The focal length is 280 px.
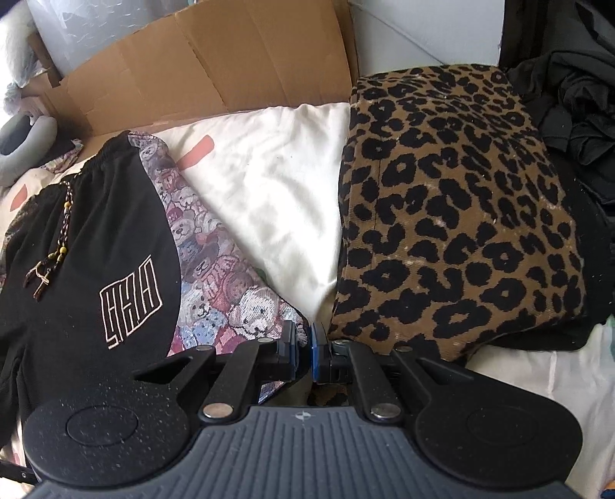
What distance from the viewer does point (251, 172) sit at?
1.035 ft

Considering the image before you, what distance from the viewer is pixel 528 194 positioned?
6.54 inches

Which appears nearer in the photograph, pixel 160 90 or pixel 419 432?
pixel 419 432

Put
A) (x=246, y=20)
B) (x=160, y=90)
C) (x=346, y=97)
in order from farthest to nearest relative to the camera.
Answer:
(x=160, y=90)
(x=346, y=97)
(x=246, y=20)

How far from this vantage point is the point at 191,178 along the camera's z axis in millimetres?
340

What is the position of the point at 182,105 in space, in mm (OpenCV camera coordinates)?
(-232, -296, 448)

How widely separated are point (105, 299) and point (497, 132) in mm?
429

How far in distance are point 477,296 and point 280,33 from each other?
0.372m

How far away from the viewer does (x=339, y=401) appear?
15.6cm

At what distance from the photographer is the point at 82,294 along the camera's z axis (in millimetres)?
270

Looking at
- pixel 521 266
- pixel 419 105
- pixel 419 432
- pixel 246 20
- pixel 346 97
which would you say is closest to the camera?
pixel 419 432

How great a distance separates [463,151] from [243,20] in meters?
0.321

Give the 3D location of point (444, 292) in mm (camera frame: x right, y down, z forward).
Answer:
(89, 20, 165)

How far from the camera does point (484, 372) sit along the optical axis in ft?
0.534

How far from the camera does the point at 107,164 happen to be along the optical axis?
0.382 metres

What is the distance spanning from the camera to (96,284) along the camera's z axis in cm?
27.4

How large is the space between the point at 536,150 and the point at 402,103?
0.140 m

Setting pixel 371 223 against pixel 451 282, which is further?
pixel 371 223

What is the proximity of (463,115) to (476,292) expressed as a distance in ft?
0.503

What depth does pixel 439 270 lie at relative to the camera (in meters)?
0.169

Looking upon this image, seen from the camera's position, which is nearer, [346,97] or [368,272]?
[368,272]

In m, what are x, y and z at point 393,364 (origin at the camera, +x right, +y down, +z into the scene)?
(0.027, 0.032, 0.081)

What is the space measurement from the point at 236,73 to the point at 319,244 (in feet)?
1.060
